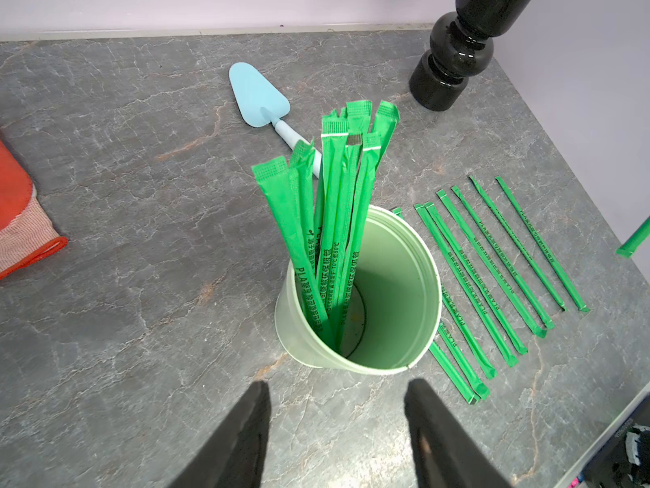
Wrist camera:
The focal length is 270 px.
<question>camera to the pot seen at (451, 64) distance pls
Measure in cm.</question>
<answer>Somewhere near 41.5 centimetres.</answer>
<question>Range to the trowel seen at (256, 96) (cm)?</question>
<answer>39.6 centimetres, roughly.</answer>
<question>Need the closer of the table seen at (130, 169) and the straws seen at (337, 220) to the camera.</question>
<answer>The straws is closest.</answer>
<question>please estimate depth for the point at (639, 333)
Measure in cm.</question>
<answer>It's about 42.4 centimetres away.</answer>
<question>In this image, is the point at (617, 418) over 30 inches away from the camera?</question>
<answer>no</answer>
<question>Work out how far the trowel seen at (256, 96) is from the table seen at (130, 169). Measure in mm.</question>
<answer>187 millimetres</answer>
